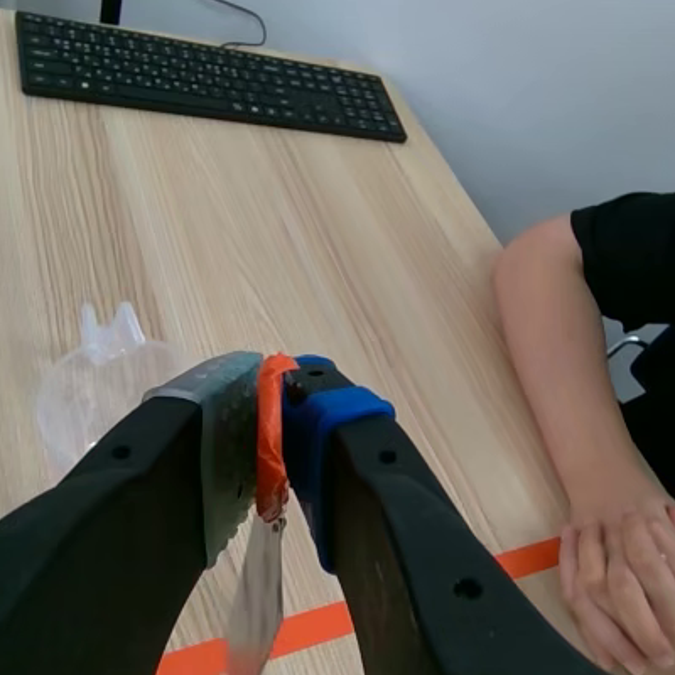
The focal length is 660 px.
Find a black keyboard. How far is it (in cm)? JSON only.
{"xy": [70, 59], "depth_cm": 62.9}
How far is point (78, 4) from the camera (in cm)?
94.3
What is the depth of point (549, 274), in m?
0.60
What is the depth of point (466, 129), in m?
0.86
